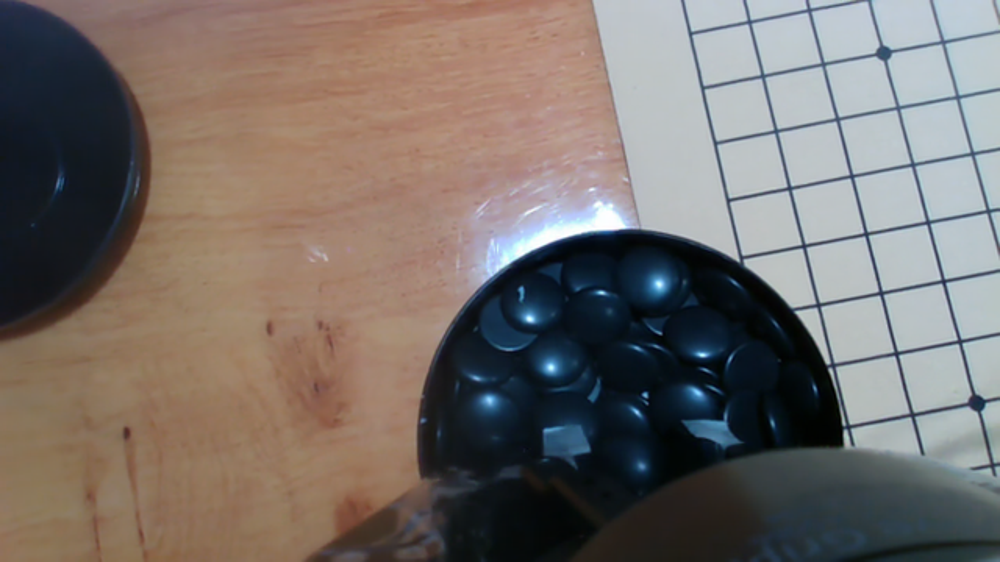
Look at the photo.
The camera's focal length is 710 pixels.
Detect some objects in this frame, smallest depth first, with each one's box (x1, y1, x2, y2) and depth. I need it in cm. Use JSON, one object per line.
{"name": "black go stone", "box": [778, 361, 820, 422], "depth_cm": 22.3}
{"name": "black go stone", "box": [723, 340, 780, 393], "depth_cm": 22.7}
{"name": "black go stone", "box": [597, 434, 667, 495], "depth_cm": 22.7}
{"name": "black go stone", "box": [650, 381, 723, 432], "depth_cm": 22.8}
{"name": "black go stone", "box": [694, 269, 756, 320], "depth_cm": 22.8}
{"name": "black go stone", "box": [664, 306, 731, 365], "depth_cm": 22.9}
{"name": "round black bowl", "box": [417, 229, 842, 493], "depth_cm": 23.0}
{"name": "black go stone", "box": [617, 247, 691, 317], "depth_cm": 23.0}
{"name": "black go stone", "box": [455, 389, 530, 451], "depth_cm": 23.1}
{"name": "black go stone", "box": [452, 333, 514, 386], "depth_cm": 23.1}
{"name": "black go stone", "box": [562, 289, 631, 345], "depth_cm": 23.1}
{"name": "black go stone", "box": [597, 340, 662, 393], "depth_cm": 23.2}
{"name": "black go stone", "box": [478, 295, 538, 351], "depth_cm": 23.2}
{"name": "black go stone", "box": [502, 273, 564, 333], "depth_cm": 23.2}
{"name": "black go stone", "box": [595, 392, 652, 437], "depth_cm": 23.2}
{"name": "black go stone", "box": [534, 392, 598, 440], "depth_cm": 23.2}
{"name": "black go stone", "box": [561, 253, 617, 295], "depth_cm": 23.3}
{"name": "black go stone", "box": [525, 331, 588, 387], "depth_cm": 23.3}
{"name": "round black lid", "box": [0, 0, 145, 329], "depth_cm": 27.2}

